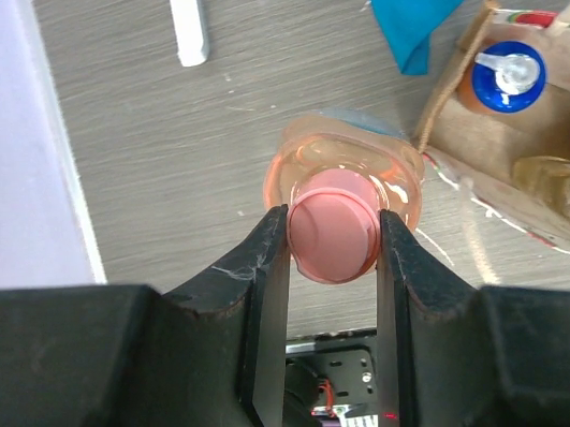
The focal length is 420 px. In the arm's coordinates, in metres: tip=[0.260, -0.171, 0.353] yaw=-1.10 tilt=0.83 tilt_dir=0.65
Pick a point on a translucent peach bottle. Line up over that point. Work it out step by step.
Translucent peach bottle: pixel (342, 166)
Spot straight below the gripper: (330, 219)
Error right in the picture ≈ 0.002 m
Error up in the picture ≈ 0.018 m
Picture right, in the arm's axes = (cos(yaw), sin(yaw)) = (cos(-1.10), sin(-1.10)) = (0.454, -0.891)
Picture up, in the arm's axes = (-sin(yaw), cos(yaw)) = (0.891, 0.454)
Move = error right × picture right + error up × picture up = 0.002 × (0.454, -0.891) + 0.018 × (0.891, 0.454) = (0.017, 0.006) m
Goal = tip + move = (0.260, -0.171) + (0.017, 0.006) = (0.277, -0.165) m
Length of the move = √(0.017² + 0.006²) = 0.018 m
Lined up to begin with (within 0.02 m)? 0.018 < 0.02, so yes
